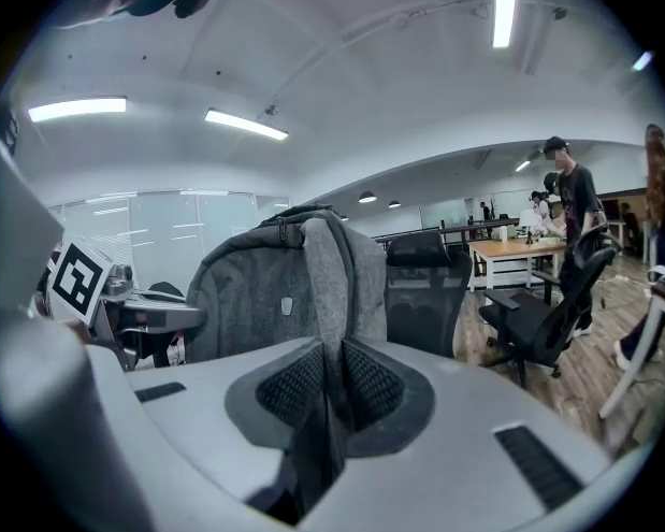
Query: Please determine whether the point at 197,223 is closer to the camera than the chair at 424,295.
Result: nope
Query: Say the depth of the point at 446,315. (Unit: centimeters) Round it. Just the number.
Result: 71
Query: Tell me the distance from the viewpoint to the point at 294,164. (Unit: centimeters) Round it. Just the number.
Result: 396
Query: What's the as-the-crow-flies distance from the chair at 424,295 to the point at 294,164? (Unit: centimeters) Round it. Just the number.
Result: 457
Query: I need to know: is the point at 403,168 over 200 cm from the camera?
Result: yep
